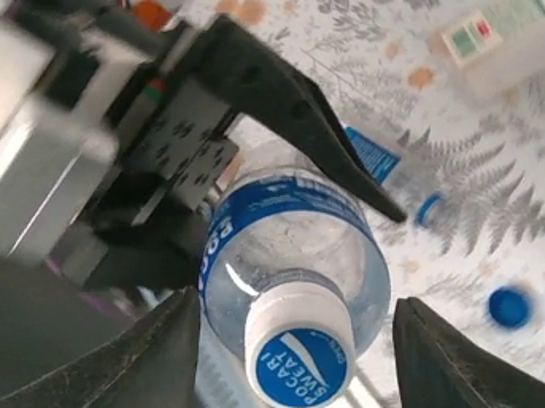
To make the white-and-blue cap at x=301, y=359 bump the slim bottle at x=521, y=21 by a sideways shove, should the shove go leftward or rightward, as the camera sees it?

rightward

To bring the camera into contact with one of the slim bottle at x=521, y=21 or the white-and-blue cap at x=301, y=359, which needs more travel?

the slim bottle

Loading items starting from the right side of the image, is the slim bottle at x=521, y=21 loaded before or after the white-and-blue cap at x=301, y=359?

before

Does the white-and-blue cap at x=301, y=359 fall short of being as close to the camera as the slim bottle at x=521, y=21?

no

